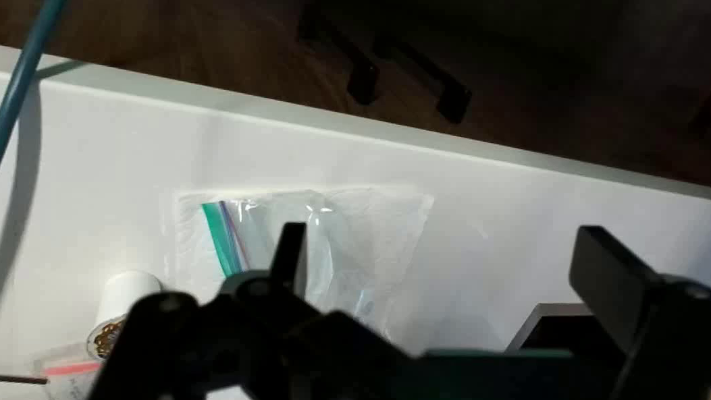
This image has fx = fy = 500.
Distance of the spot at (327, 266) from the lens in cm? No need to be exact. 39 centimetres
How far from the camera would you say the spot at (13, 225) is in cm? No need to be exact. 29 centimetres
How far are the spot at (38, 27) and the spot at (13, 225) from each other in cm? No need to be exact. 12 centimetres
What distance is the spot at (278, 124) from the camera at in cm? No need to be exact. 31 centimetres
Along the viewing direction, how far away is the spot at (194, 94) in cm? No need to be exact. 30 centimetres
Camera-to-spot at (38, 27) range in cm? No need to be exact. 24 centimetres
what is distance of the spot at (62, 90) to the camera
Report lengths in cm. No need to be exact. 26 centimetres
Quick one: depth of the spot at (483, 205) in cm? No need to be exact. 42 centimetres
